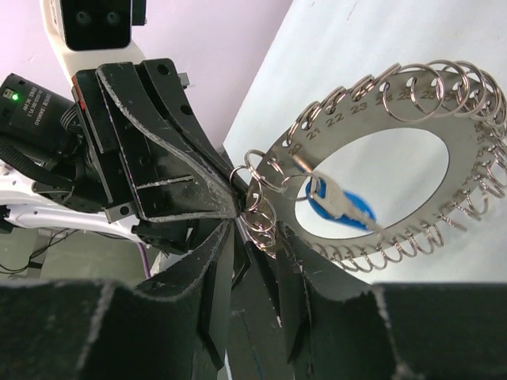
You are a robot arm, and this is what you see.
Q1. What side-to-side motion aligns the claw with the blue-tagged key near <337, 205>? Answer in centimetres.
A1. Right 4.4 cm.

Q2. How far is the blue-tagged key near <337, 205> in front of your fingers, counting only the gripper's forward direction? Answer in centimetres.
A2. Roughly 1.8 cm.

